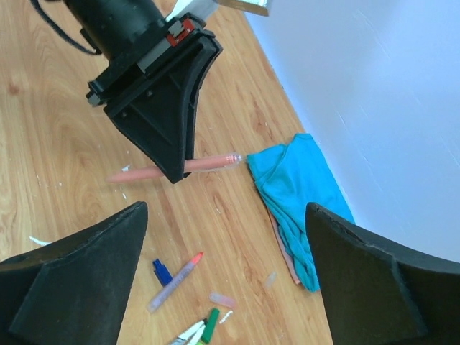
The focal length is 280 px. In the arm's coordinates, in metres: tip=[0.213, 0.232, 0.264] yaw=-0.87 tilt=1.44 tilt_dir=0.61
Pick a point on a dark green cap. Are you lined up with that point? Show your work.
Dark green cap: at (208, 332)
Spot straight below the gripper: (100, 279)
Error right in the image ~ 0.142 m
Error up in the image ~ -0.052 m
Image right, in the arm's axes = (cos(yaw), sin(yaw)) = (cos(-0.87), sin(-0.87)) = (0.645, -0.764)
Image up, in the arm's axes = (-sin(yaw), cos(yaw)) = (0.764, 0.645)
Move = error right * image right + error up * image up = 0.142 * (0.645, -0.764) + (-0.052) * (0.764, 0.645) = (0.052, -0.142) m
New position = tip + move = (0.213, 0.232) + (0.052, -0.142) = (0.265, 0.090) m
Length of the move = sqrt(0.052**2 + (-0.142)**2) = 0.151 m
Lined up (within 0.02 m)? 0.151 >= 0.02, so no
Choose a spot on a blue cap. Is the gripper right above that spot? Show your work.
Blue cap: at (162, 272)
Spot straight below the gripper: (100, 279)
Error right in the image ~ 0.070 m
Error up in the image ~ 0.014 m
Image right, in the arm's axes = (cos(yaw), sin(yaw)) = (cos(-0.87), sin(-0.87)) = (0.645, -0.764)
Image up, in the arm's axes = (-sin(yaw), cos(yaw)) = (0.764, 0.645)
Move = error right * image right + error up * image up = 0.070 * (0.645, -0.764) + 0.014 * (0.764, 0.645) = (0.056, -0.044) m
New position = tip + move = (0.213, 0.232) + (0.056, -0.044) = (0.269, 0.188) m
Length of the move = sqrt(0.056**2 + (-0.044)**2) = 0.071 m
Lined up (within 0.02 m)? 0.071 >= 0.02, so no
